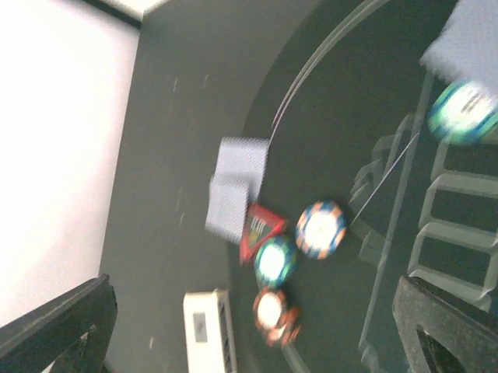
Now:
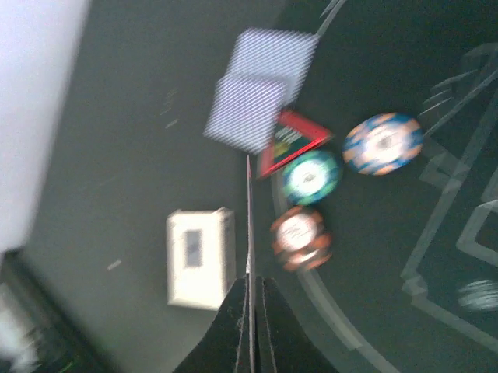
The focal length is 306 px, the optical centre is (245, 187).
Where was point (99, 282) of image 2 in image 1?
[140, 360]
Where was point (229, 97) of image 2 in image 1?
[216, 195]
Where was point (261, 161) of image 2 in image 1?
[241, 248]
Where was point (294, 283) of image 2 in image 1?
[278, 355]
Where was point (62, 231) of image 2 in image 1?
hidden
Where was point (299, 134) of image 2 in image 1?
[264, 223]
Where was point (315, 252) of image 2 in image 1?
[284, 327]
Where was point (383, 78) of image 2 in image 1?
[318, 171]
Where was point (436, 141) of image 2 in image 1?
[365, 222]
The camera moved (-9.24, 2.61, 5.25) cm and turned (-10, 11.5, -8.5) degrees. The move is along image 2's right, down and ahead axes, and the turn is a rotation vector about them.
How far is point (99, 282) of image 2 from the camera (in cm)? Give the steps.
In image 1: (140, 360)
Lens distortion: small
Corrected for the turn = (140, 360) rotated by (10, -11.5, 8.5) degrees = (55, 287)
Parallax in x = 55 − 99 = -44 px
Pixels from centre = 55 − 245 = -190 px
Depth = (focal length × move right − pixels from centre × move ahead) / parallax = (306 × (-9.24) − (-190) × 5.25) / (-44) = (-2827.44 − (-997.5)) / (-44) = -1829.94 / (-44) = 41.6 cm
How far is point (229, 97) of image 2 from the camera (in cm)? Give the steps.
In image 1: (216, 195)
Lens distortion: small
Corrected for the turn = (216, 195) rotated by (10, -11.5, 8.5) degrees = (154, 131)
Parallax in x = 154 − 229 = -75 px
Pixels from centre = 154 − 245 = -91 px
Depth = (focal length × move right − pixels from centre × move ahead) / parallax = (306 × (-9.24) − (-91) × 5.25) / (-75) = (-2827.44 − (-477.75)) / (-75) = -2349.69 / (-75) = 31.3 cm
